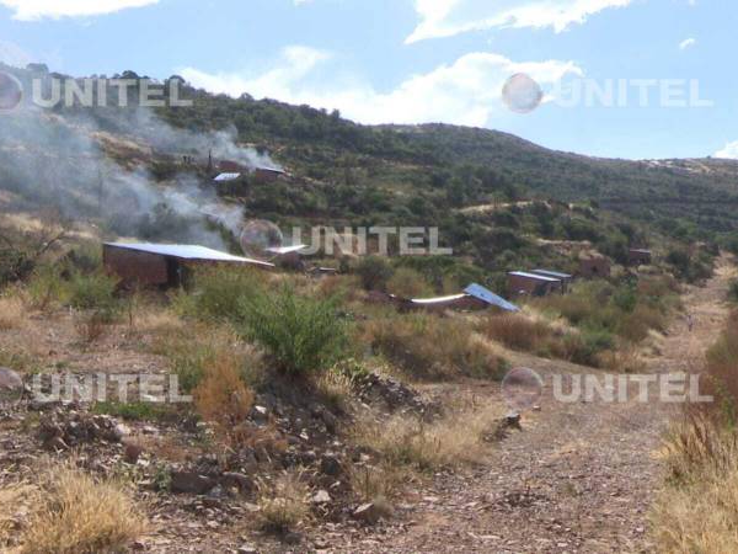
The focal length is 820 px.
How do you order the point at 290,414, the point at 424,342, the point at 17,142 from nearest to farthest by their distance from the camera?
the point at 290,414, the point at 424,342, the point at 17,142

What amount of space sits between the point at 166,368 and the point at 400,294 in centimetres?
1926

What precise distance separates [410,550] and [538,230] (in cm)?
5448

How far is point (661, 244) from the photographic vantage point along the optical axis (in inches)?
2491

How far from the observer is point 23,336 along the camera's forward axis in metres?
11.8

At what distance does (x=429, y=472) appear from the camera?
326 inches

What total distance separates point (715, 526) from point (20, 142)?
179 feet

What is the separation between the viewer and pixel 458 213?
5646cm

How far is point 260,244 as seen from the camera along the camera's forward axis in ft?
126

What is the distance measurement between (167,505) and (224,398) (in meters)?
2.32

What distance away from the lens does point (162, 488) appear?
6.43m

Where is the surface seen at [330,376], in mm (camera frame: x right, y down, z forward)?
(-507, 1293, 10704)

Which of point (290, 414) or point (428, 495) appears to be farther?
point (290, 414)

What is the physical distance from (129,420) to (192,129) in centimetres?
6361

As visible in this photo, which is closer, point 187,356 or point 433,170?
point 187,356

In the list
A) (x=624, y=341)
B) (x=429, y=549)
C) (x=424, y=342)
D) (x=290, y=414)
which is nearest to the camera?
(x=429, y=549)

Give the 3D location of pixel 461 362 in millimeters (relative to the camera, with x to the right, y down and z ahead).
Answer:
(2048, 1888, 18149)

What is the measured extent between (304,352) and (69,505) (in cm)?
519

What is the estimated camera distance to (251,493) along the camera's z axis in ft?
21.8

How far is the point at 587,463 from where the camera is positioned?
9.01m

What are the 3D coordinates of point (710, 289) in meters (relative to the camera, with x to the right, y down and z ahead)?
(22.05, 0.83, 53.41)

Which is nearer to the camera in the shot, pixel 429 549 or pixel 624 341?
pixel 429 549

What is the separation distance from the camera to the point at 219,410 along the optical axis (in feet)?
27.1
